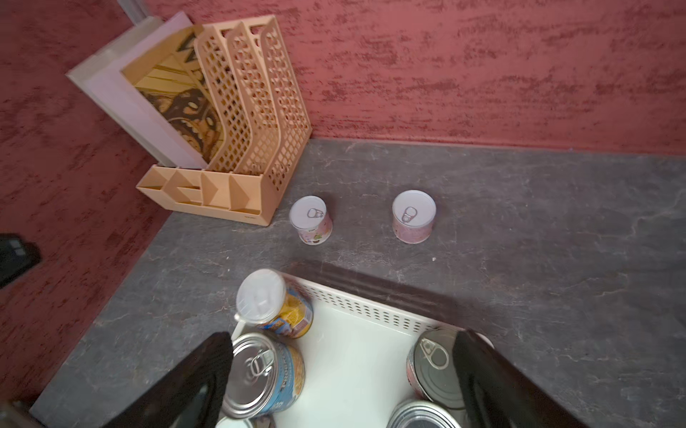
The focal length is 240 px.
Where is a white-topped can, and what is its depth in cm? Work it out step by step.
Pixel: (413, 204)
Opposite edges: (393, 216), (435, 216)
Size in pixels = 435 − 393 = 42 px
True size ≈ 7.1 cm
Distance from the camera = focal length × true size / size in pixels = 240 × 7.1 / 42 = 40.6 cm
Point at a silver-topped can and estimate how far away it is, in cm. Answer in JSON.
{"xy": [265, 382], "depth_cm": 29.1}
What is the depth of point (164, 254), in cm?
57.0
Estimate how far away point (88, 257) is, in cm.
53.7
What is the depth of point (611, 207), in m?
0.43
